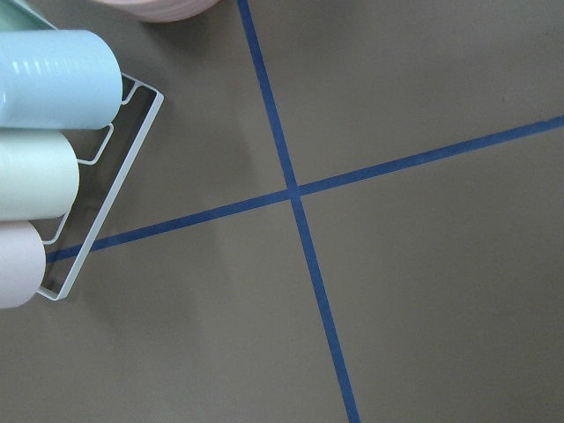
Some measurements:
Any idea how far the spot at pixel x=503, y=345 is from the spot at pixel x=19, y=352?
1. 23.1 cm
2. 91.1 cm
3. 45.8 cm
3. 45.8 cm
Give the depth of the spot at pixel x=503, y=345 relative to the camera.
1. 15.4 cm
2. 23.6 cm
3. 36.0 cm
3. 36.0 cm
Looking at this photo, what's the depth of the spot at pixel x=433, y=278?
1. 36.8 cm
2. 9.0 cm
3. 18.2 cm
1. 36.8 cm
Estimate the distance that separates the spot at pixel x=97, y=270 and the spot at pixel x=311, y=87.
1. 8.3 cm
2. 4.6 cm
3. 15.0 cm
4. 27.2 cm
4. 27.2 cm
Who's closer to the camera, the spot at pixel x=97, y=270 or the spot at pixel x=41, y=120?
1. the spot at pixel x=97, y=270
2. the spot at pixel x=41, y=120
2. the spot at pixel x=41, y=120
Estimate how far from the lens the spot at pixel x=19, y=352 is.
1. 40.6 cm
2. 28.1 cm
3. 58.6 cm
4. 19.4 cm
1. 40.6 cm
